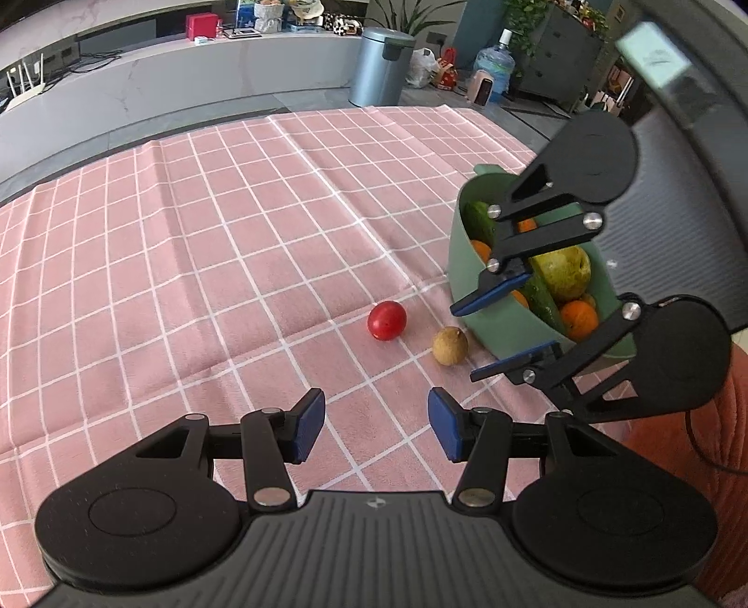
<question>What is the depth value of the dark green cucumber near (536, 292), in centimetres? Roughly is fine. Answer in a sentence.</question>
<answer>The z-distance from the camera to the dark green cucumber near (536, 292) is 26 centimetres.</answer>
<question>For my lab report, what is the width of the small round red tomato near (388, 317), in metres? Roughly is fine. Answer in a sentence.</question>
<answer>Side to side, the width of the small round red tomato near (388, 317) is about 0.03 metres.</answer>
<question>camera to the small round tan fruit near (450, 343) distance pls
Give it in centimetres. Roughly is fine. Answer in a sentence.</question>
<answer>The estimated depth of the small round tan fruit near (450, 343) from the camera is 24 centimetres.</answer>
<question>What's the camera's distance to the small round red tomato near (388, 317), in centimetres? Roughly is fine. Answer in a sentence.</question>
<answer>The depth of the small round red tomato near (388, 317) is 24 centimetres.</answer>
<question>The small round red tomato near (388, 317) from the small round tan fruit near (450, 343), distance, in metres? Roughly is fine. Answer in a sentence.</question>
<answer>The small round red tomato near (388, 317) and the small round tan fruit near (450, 343) are 0.05 metres apart.</answer>
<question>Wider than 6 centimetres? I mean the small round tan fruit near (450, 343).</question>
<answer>nope</answer>
